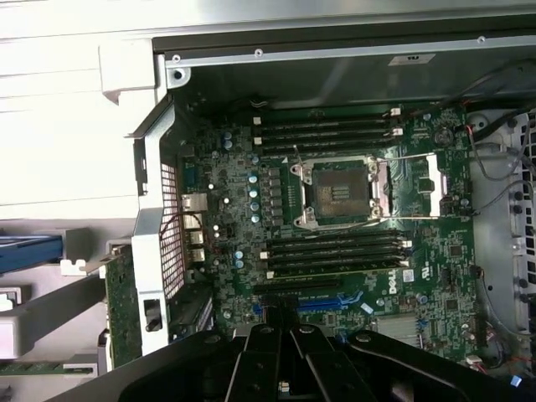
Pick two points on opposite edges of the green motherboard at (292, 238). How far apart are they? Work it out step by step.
Real size ≈ 30.2 cm
Opposite edges: (191, 244), (471, 230)
Apparent size = √((471 − 191)² + (244 − 230)²) = 280 px
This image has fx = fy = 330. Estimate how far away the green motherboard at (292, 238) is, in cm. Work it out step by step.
Distance from the camera = focal length × real size ÷ apparent size = 330 × 30.2 ÷ 280 = 35.6 cm
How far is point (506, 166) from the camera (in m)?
0.370
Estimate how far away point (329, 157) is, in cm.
35.2
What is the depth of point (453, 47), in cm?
20.3
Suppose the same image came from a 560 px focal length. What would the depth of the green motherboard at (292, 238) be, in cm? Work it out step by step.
Distance from the camera = focal length × real size ÷ apparent size = 560 × 30.2 ÷ 280 = 60.4 cm
